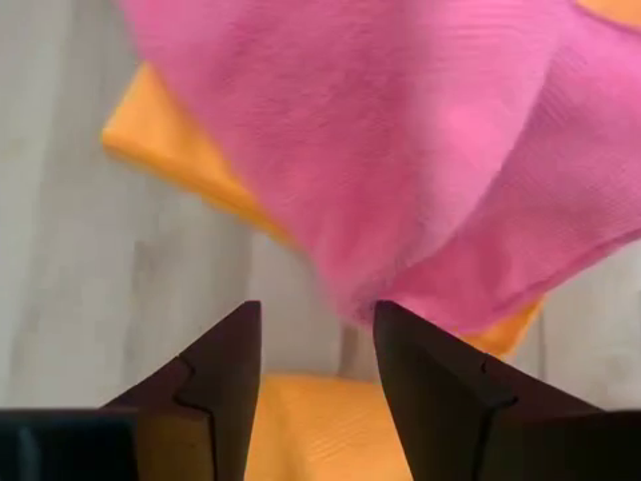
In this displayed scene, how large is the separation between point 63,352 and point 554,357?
216mm

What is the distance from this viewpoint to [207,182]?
0.188 meters

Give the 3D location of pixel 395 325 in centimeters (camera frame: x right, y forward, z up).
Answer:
(1.5, 9.2, -1.8)

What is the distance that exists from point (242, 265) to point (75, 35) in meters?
0.138

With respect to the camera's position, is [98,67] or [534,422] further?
[98,67]

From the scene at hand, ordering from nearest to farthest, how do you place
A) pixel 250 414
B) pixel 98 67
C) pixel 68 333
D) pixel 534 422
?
1. pixel 534 422
2. pixel 250 414
3. pixel 68 333
4. pixel 98 67

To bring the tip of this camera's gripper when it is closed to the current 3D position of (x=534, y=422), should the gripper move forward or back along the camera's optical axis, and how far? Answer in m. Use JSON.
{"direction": "back", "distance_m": 0.057}

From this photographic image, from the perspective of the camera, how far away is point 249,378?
8.1 cm

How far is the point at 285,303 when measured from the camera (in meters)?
0.189

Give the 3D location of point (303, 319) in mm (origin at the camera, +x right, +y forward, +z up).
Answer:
(-8, 189, -35)

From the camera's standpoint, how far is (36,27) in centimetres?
19.6

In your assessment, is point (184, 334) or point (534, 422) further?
point (184, 334)

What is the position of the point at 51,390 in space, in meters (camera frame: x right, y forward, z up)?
(-0.110, 0.167, -0.062)

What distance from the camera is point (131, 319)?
177 mm

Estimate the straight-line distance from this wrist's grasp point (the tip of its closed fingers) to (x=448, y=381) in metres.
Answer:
0.043

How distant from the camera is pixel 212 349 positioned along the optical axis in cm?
7.5

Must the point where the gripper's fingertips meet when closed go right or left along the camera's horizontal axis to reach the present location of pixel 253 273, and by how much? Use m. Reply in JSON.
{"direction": "left", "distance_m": 0.031}

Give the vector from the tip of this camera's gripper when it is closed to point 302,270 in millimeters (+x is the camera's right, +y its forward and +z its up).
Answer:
(-10, 84, 6)

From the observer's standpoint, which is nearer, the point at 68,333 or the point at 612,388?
the point at 68,333

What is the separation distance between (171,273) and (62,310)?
1.89 inches

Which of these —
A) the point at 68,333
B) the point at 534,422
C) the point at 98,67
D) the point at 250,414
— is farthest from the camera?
the point at 98,67

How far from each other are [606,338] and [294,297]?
146 mm

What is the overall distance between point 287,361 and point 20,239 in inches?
5.02

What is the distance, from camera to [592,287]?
0.697 ft

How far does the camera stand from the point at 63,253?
0.582 ft

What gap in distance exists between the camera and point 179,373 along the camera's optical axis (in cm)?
6.6

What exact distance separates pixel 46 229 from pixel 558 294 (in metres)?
0.234
